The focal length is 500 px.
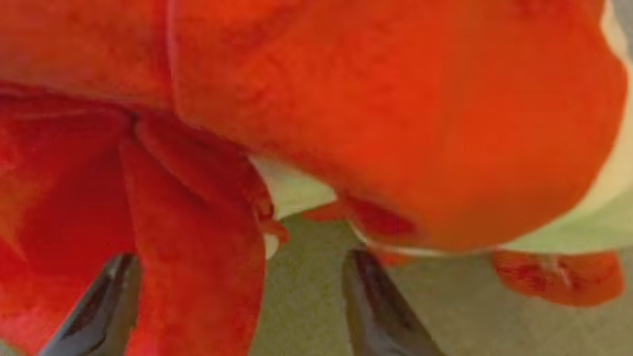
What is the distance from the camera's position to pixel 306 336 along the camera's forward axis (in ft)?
0.613

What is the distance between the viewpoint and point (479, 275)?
0.216m

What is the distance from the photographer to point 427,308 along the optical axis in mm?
204

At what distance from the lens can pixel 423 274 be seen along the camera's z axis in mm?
209

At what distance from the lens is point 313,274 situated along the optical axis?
0.643ft

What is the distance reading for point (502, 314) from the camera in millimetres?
213

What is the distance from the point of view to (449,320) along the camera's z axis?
20.4 cm
